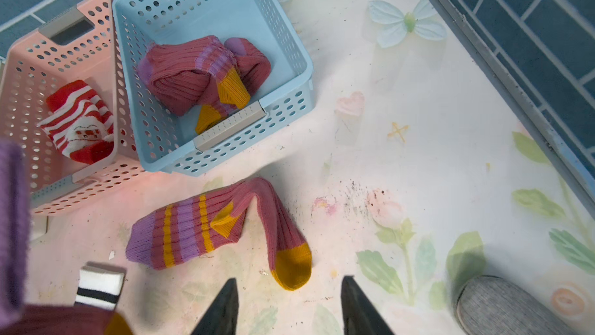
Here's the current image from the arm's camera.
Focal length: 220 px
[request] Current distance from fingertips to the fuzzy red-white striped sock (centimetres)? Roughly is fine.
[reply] About 38 centimetres.
